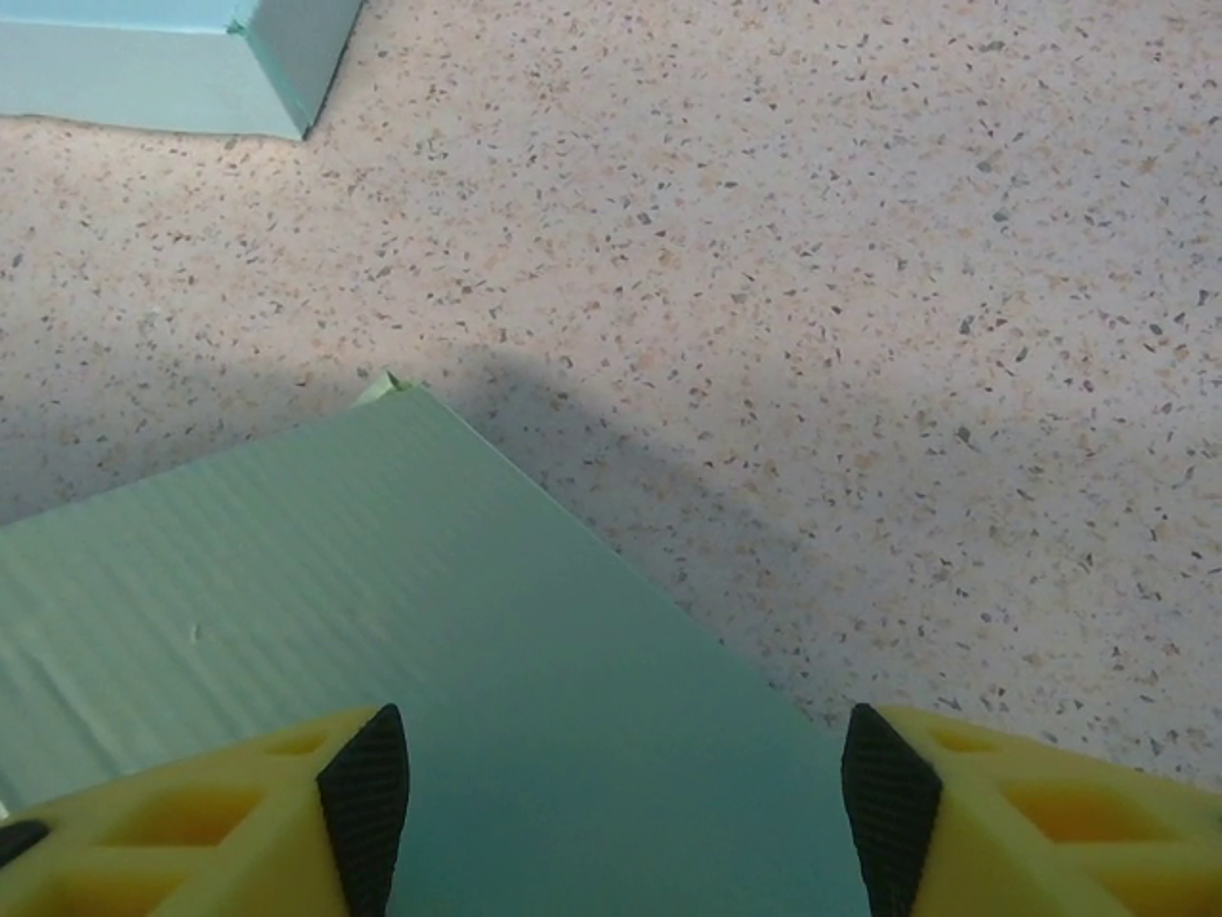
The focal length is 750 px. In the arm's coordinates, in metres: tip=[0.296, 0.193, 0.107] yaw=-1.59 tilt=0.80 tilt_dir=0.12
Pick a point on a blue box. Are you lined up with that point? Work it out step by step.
Blue box: at (155, 65)
Going straight down, the gripper lands at: (640, 740)
Gap right in the picture ≈ -0.159 m
Gap up in the picture ≈ 0.202 m
Picture right, in the arm's axes = (cos(yaw), sin(yaw)) = (cos(-1.59), sin(-1.59)) = (-0.019, -1.000)
Picture up, in the arm's axes = (-sin(yaw), cos(yaw)) = (1.000, -0.019)
Move = gap right × picture right + gap up × picture up = -0.159 × (-0.019, -1.000) + 0.202 × (1.000, -0.019) = (0.205, 0.155) m
Target = tip + move = (0.296, 0.193) + (0.205, 0.155) = (0.501, 0.348) m
Length of the move = √(0.205² + 0.155²) = 0.257 m
Lined up (within 0.02 m)? 0.257 ≥ 0.02, so no
